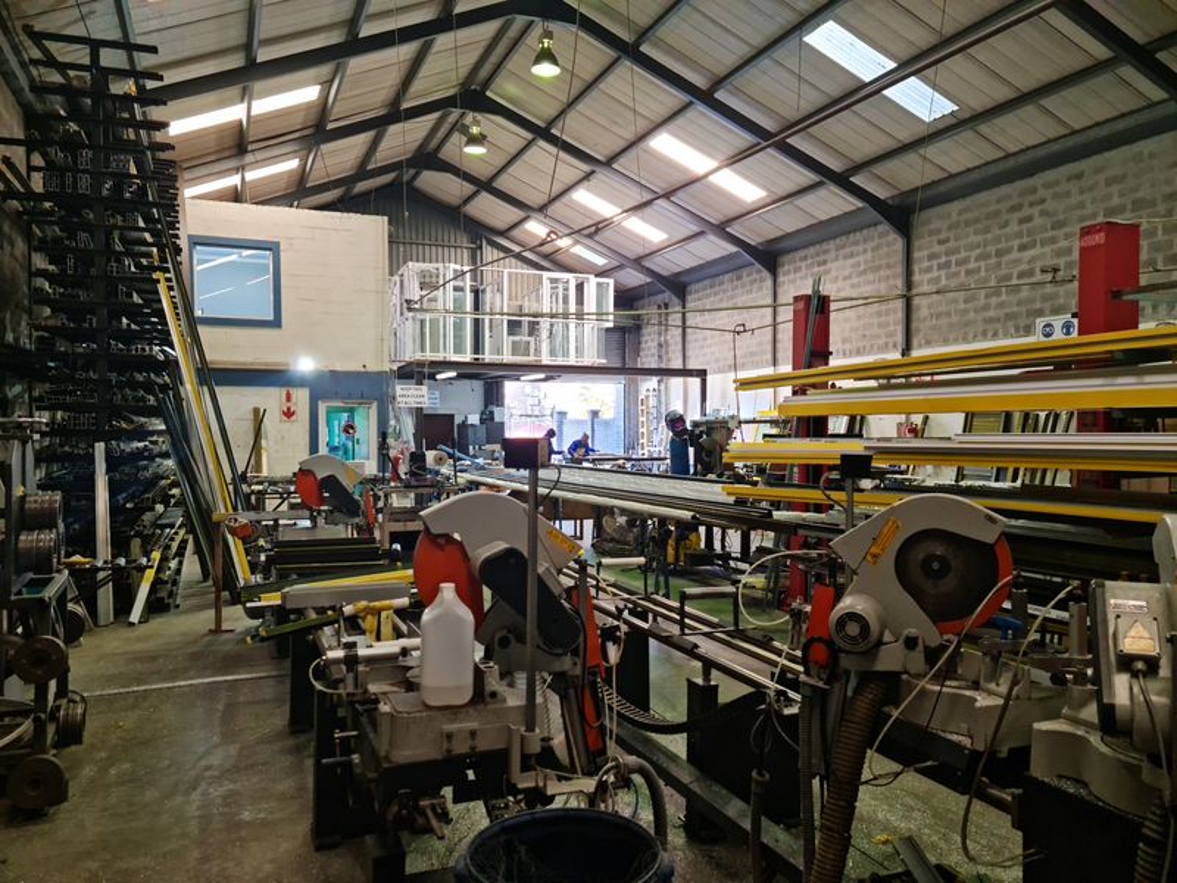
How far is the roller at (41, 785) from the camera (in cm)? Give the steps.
Endpoints: (5, 785), (69, 785)
Actual size ~ 25.7 cm
Size in pixels = 69 - 5 = 64 px
Focal length ~ 920 px
Depth = focal length * actual size / size in pixels = 920 * 25.7 / 64 = 369.4 cm
